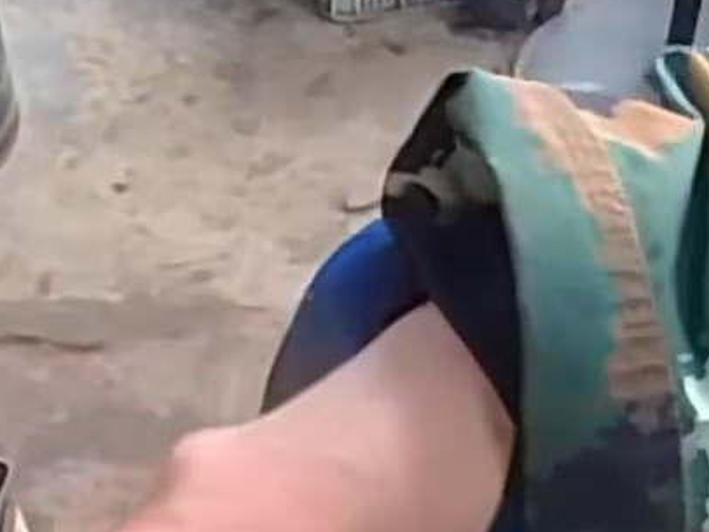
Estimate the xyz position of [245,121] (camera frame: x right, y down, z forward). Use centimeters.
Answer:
(-16.3, -21.7, 192.3)

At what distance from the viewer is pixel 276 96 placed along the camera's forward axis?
6.375ft

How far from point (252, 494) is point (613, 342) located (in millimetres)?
97

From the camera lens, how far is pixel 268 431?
0.34 meters

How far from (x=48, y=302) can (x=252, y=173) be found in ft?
1.15

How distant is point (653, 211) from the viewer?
0.31m

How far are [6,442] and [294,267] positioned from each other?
0.42 metres

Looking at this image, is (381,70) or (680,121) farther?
(381,70)

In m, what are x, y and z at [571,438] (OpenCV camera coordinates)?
(0.049, 0.039, 0.294)

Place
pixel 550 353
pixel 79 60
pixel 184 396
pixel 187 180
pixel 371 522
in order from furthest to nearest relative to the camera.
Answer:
pixel 79 60 → pixel 187 180 → pixel 184 396 → pixel 371 522 → pixel 550 353

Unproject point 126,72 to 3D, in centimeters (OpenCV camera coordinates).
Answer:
(-36.0, -30.6, 202.7)

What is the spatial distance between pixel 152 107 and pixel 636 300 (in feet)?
5.64

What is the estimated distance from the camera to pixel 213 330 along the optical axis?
1.60m

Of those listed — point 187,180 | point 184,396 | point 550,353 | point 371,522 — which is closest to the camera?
point 550,353

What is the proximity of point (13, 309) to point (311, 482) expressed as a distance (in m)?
1.40

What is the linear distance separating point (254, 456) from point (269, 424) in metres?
0.01

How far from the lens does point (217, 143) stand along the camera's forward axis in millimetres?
1874

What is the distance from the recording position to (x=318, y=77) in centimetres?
195.0

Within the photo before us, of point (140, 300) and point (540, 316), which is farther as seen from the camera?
point (140, 300)

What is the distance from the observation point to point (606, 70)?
1.88 m

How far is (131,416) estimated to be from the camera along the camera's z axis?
1.53 metres

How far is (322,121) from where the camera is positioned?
190.1 centimetres

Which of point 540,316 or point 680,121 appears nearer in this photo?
point 540,316
